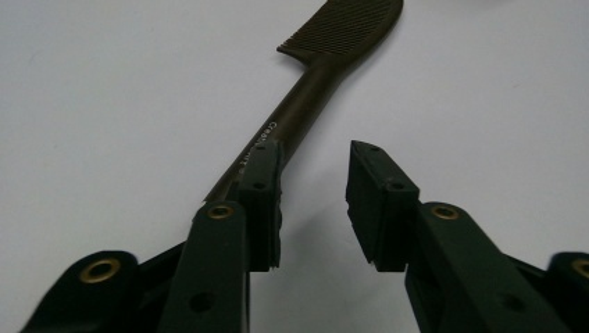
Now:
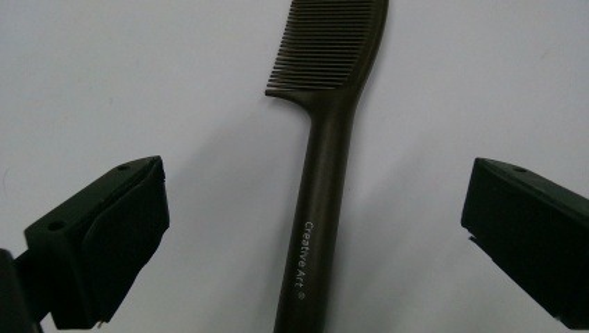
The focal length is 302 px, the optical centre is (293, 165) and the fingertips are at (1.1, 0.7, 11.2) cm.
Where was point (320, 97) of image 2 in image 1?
[319, 56]
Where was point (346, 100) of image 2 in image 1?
[340, 63]
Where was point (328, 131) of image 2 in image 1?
[318, 74]
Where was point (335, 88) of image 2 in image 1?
[335, 53]
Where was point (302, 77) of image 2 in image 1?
[311, 43]
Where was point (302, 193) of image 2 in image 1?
[277, 107]
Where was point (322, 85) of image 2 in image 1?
[326, 50]
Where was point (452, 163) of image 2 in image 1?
[411, 139]
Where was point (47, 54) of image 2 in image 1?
out of view
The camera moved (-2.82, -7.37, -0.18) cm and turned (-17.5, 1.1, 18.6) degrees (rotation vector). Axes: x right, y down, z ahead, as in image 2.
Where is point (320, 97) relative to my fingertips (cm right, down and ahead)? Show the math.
Match in image 1: (319, 56)
Lens distortion: small
Without the rotation = (319, 56) rotated by (17.5, -1.1, -18.6) degrees = (258, -66)
Disparity in y = -66 - 97 = -163 px
Pixels from centre = -66 - 165 = -231 px
Depth = (focal length · move down - pixels from centre · move ahead) / disparity = (302 · (-7.37) - (-231) · (-0.18)) / (-163) = (-2225.74 - 41.58) / (-163) = -2267.32 / (-163) = 13.9 cm
Right of the camera = (x - centre x) · depth / focal length = (320 - 293) · 13.9 / 302 = 1.2 cm
Down from the camera = (y - centre y) · depth / focal length = (97 - 165) · 13.9 / 302 = -3.1 cm
From the fingertips = (right, down, depth) - fingertips = (1.2, -3.1, 13.9) - (1.1, 0.7, 11.2) = (0.1, -3.8, 2.7) cm
Would the fingertips close on that exact spot? no
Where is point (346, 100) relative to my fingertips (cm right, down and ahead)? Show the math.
Match in image 1: (340, 63)
Lens distortion: small
Without the rotation = (340, 63) rotated by (17.5, -1.1, -18.6) degrees = (284, -65)
Disparity in y = -65 - 100 = -165 px
Pixels from centre = -65 - 165 = -230 px
Depth = (focal length · move down - pixels from centre · move ahead) / disparity = (302 · (-7.37) - (-230) · (-0.18)) / (-165) = (-2225.74 - 41.4) / (-165) = -2267.14 / (-165) = 13.7 cm
Right of the camera = (x - centre x) · depth / focal length = (346 - 293) · 13.7 / 302 = 2.4 cm
Down from the camera = (y - centre y) · depth / focal length = (100 - 165) · 13.7 / 302 = -2.9 cm
From the fingertips = (right, down, depth) - fingertips = (2.4, -2.9, 13.7) - (1.1, 0.7, 11.2) = (1.3, -3.6, 2.5) cm
Would the fingertips close on that exact spot? no
